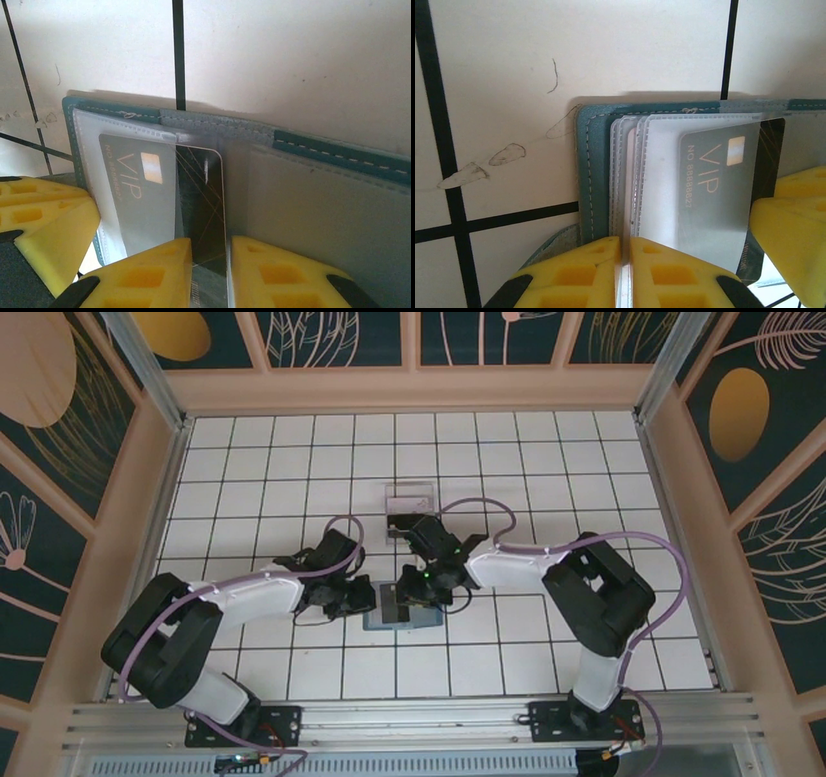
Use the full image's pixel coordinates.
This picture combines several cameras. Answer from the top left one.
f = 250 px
(1) Which one is more in the foreground, the dark credit card at <198, 211> or the spot at pixel <106, 275>?
Solution: spot at pixel <106, 275>
(2) Is the spot at pixel <196, 60> nearer to the point the photo was taken from than the spot at pixel <165, 240>? (yes/no)
Solution: Yes.
(3) I'd like to know the distance between the spot at pixel <196, 164> and the dark credit card at <198, 211>. (Unit: centimetres) Leave out the unit.
Solution: 1.8
(4) Work out how far the spot at pixel <196, 164> is from the camera's viewpoint. (Unit: centimetres) Leave out the unit.
Solution: 8.2
(5) please estimate depth for the spot at pixel <106, 90>
(Unit: centimetres) Leave out the unit.
Solution: 10.5
